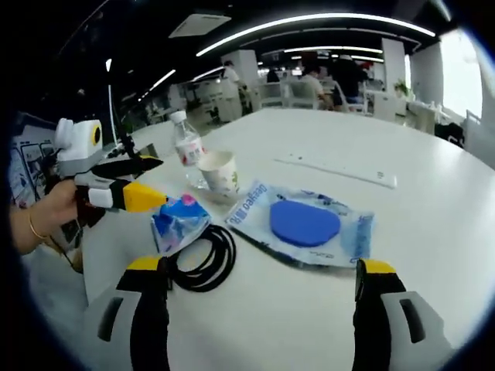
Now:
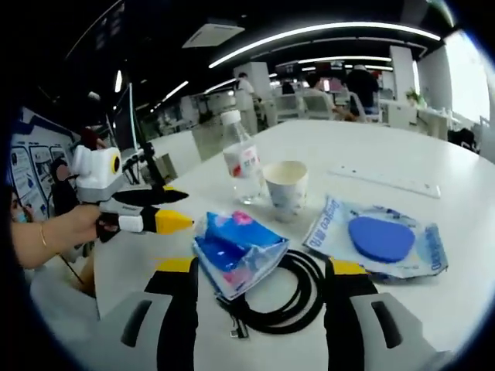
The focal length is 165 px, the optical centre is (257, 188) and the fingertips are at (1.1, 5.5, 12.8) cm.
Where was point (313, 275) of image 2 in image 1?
[228, 246]
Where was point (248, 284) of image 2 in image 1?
[176, 247]
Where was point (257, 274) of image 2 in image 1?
[183, 241]
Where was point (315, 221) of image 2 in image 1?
[239, 202]
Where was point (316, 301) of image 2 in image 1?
[226, 267]
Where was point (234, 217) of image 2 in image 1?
[182, 199]
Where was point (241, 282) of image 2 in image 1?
[169, 245]
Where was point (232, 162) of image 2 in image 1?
[181, 153]
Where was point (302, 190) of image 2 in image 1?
[227, 175]
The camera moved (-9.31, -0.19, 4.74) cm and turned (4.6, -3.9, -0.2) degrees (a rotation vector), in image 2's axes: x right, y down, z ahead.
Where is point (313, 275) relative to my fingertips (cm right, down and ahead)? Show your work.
Match in image 1: (228, 246)
Lens distortion: too large to triangulate
Estimated depth ~ 16.5 cm
Right of the camera ~ 6.6 cm
Down from the camera ~ 10.3 cm
From the fingertips = (right, down, depth) - fingertips = (6.6, 10.3, 16.5) - (1.1, 5.5, 12.8) = (5.5, 4.8, 3.7) cm
Would closing now pinch that exact spot? no
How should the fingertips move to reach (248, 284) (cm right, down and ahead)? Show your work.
Match in image 1: (176, 247)
Lens distortion: too large to triangulate
Estimated depth ~ 15.2 cm
Right of the camera ~ -0.9 cm
Down from the camera ~ 10.1 cm
From the fingertips = (right, down, depth) - fingertips = (-0.9, 10.1, 15.2) - (1.1, 5.5, 12.8) = (-2.0, 4.6, 2.4) cm
Would closing now pinch that exact spot? no
